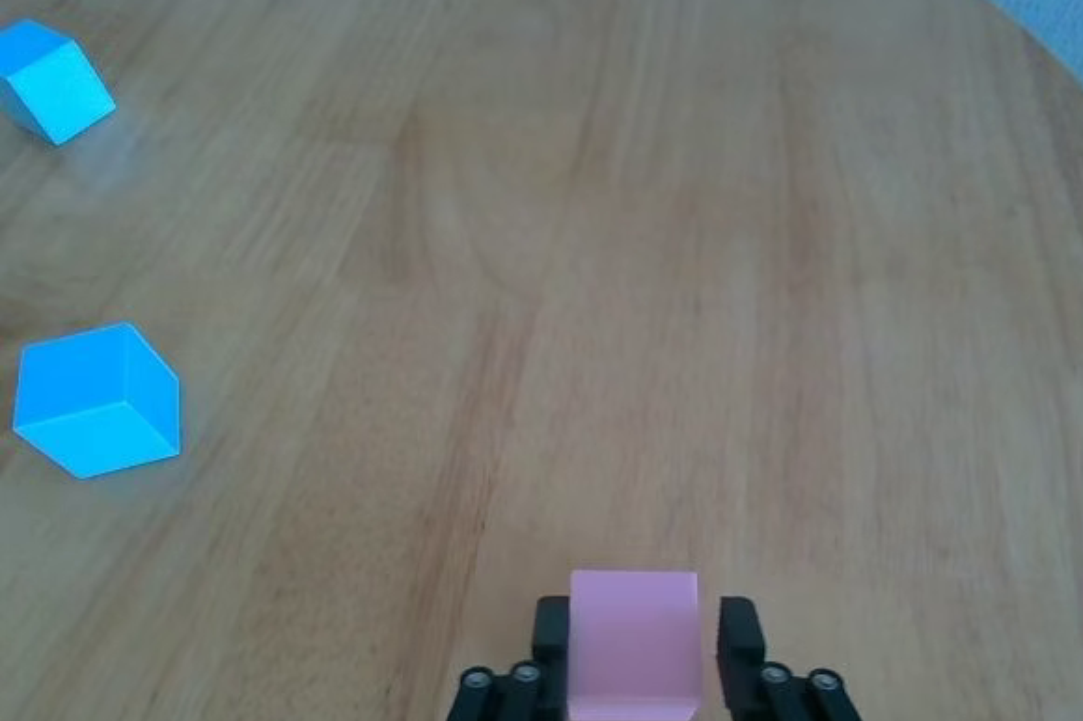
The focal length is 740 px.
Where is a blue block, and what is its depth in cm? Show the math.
Position in the image: (97, 392)
Endpoints: (79, 334), (112, 470)
Size in the image = √((112 - 79)² + (470 - 334)²) = 140 px
Actual size ≈ 4.1 cm
Depth = focal length × actual size / size in the image = 740 × 4.1 / 140 = 21.7 cm
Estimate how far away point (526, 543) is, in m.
0.213
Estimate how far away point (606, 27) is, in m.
0.348
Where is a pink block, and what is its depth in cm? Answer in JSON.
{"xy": [636, 619], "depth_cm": 16.9}
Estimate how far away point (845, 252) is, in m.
0.272
